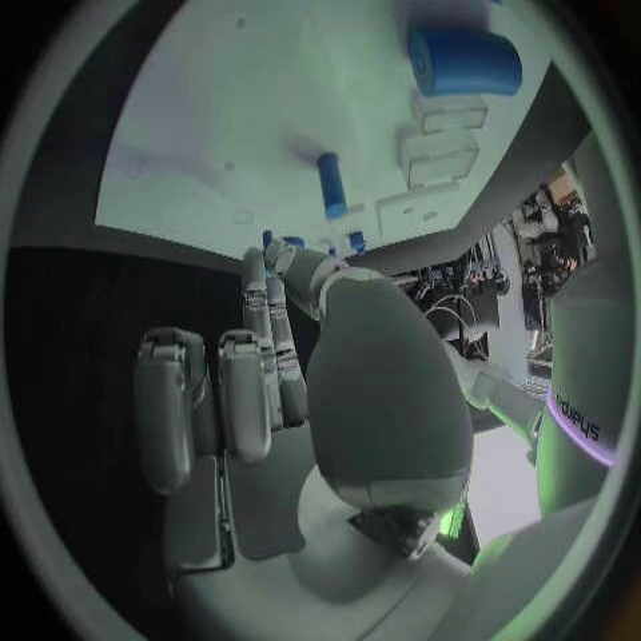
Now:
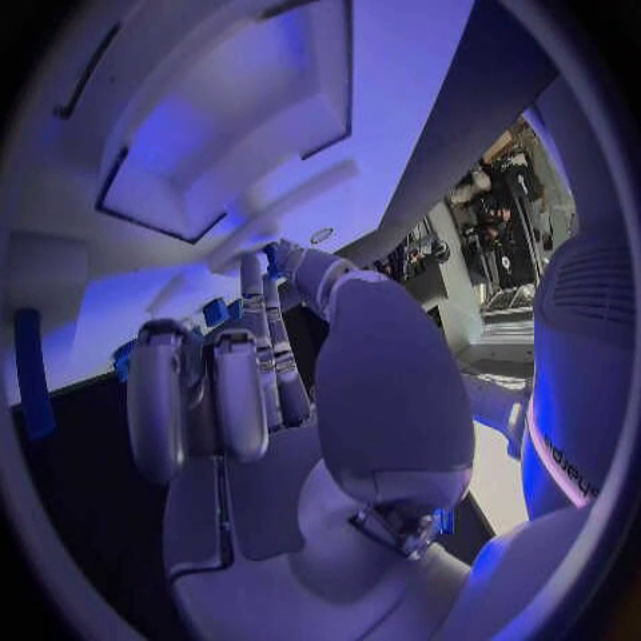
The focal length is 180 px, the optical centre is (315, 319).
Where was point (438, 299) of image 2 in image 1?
[489, 327]
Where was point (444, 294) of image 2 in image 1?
[496, 323]
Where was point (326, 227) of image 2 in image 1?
[433, 212]
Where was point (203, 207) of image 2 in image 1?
[419, 179]
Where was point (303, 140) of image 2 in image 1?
[452, 173]
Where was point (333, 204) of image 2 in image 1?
[441, 200]
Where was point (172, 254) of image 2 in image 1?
[374, 189]
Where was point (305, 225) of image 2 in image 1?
[426, 205]
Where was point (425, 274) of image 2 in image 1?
[481, 297]
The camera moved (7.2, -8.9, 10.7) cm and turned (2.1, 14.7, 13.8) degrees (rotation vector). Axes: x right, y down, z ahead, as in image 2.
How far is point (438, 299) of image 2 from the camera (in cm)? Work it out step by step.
Same point in image 1: (489, 327)
Lens distortion: too large to triangulate
Depth: about 132.1 cm
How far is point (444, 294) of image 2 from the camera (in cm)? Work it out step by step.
Same point in image 1: (496, 323)
Lens distortion: too large to triangulate
Depth: about 131.8 cm
